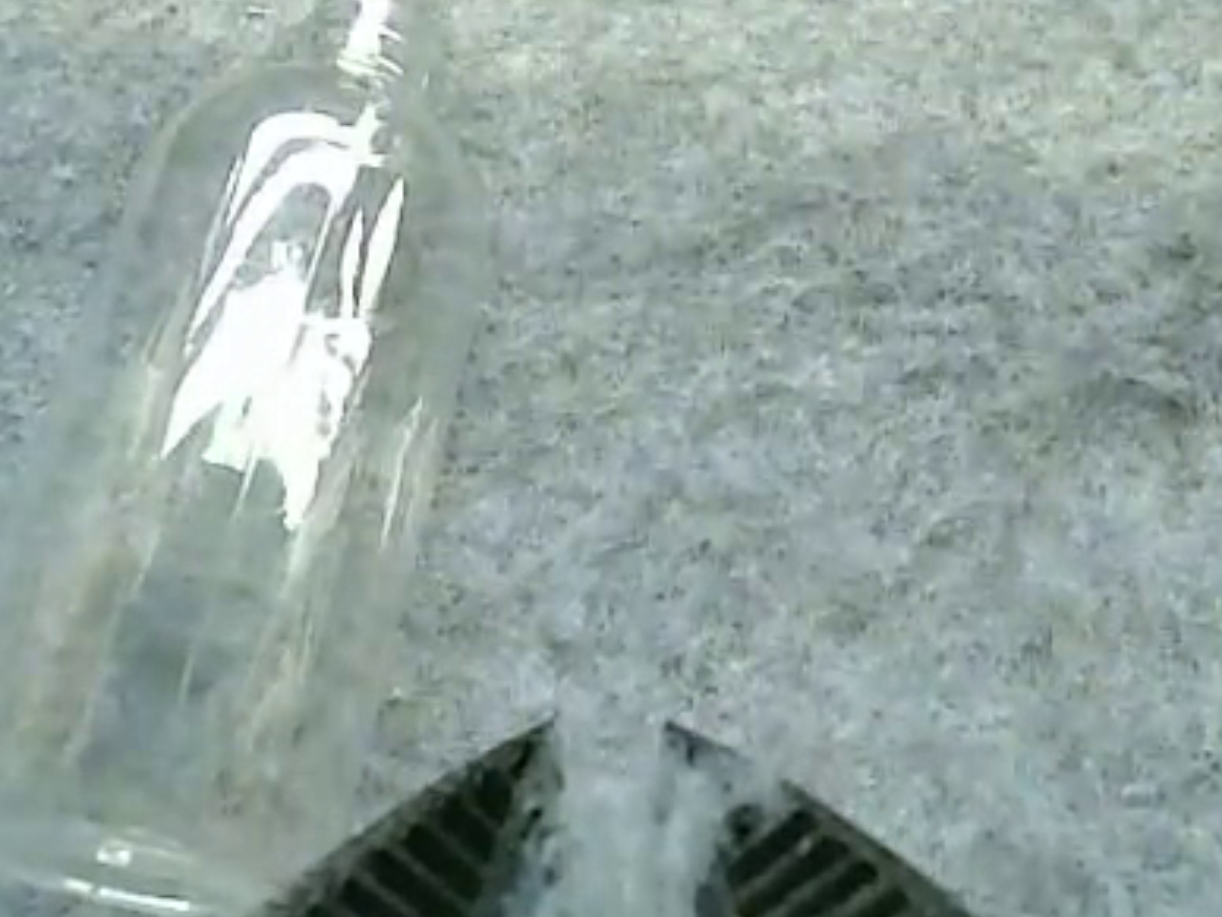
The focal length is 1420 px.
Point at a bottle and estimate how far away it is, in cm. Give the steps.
Position in the image: (174, 682)
Edge pixels: (65, 387), (419, 520)
Size in the image = √((419 - 65)² + (520 - 387)²) = 378 px
Real size ≈ 4.9 cm
Distance = focal length · real size / size in the image = 1420 · 4.9 / 378 = 18.4 cm
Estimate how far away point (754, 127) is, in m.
0.207
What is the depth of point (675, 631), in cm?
17.5
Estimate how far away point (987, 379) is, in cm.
19.3
